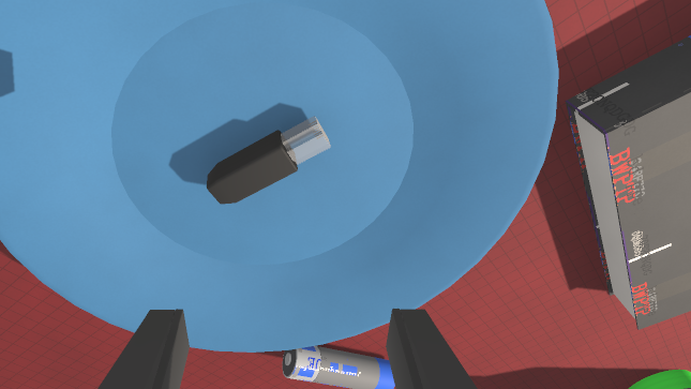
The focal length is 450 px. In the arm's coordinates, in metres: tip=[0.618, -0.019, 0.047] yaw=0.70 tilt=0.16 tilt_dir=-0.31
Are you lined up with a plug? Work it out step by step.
Plug: pixel (266, 162)
Going straight down, the gripper lands at: (270, 154)
Offset right in the picture ≈ -0.002 m
Offset up in the picture ≈ -0.004 m
Picture right, in the arm's axes = (cos(yaw), sin(yaw)) = (cos(0.70), sin(0.70)) = (0.765, 0.644)
Picture up, in the arm's axes = (-sin(yaw), cos(yaw)) = (-0.644, 0.765)
Move = offset right × picture right + offset up × picture up = -0.002 × (0.765, 0.644) + (-0.004) × (-0.644, 0.765) = (0.001, -0.004) m
Target = tip + move = (0.618, -0.019) + (0.001, -0.004) = (0.619, -0.023) m
Distance to move = √(0.001² + (-0.004)²) = 0.004 m
Lined up (within 0.02 m)? 0.004 < 0.02, so yes
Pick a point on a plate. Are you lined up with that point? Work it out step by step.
Plate: pixel (219, 68)
Going straight down, the gripper lands at: (270, 154)
Offset right in the picture ≈ -0.017 m
Offset up in the picture ≈ 0.027 m
Picture right, in the arm's axes = (cos(yaw), sin(yaw)) = (cos(0.70), sin(0.70)) = (0.765, 0.644)
Picture up, in the arm's axes = (-sin(yaw), cos(yaw)) = (-0.644, 0.765)
Move = offset right × picture right + offset up × picture up = -0.017 × (0.765, 0.644) + 0.027 × (-0.644, 0.765) = (-0.030, 0.010) m
Target = tip + move = (0.618, -0.019) + (-0.030, 0.010) = (0.588, -0.009) m
Distance to move = √((-0.030)² + 0.010²) = 0.032 m
Lined up (within 0.02 m)? 0.032 ≥ 0.02, so no
